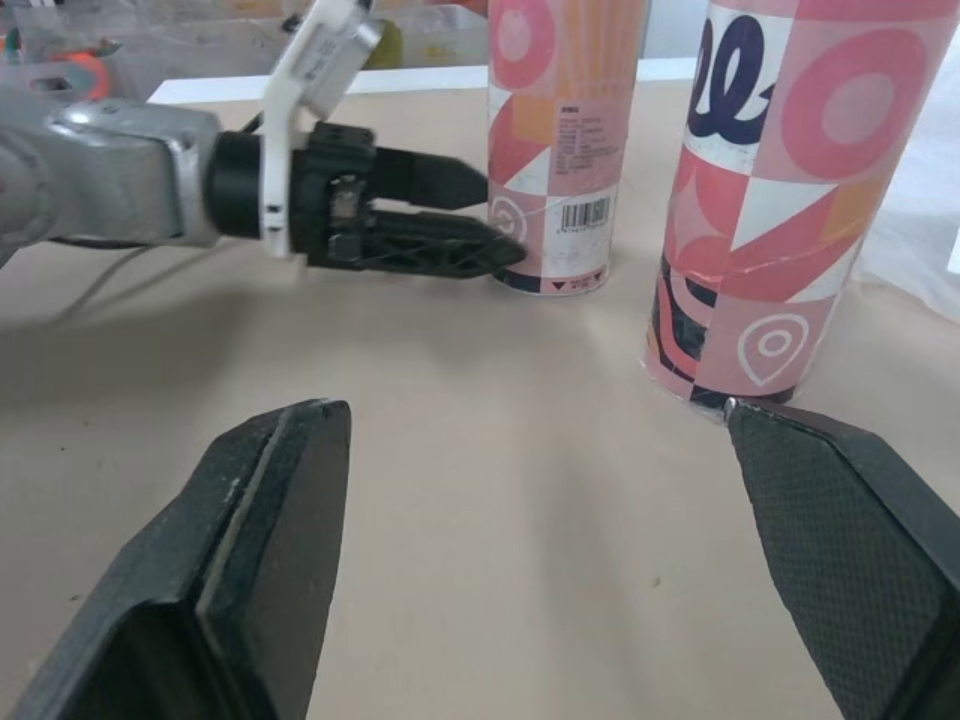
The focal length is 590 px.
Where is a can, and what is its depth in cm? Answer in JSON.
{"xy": [564, 56], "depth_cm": 23.0}
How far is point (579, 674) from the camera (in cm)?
14.8
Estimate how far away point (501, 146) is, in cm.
26.2
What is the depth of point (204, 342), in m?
0.260
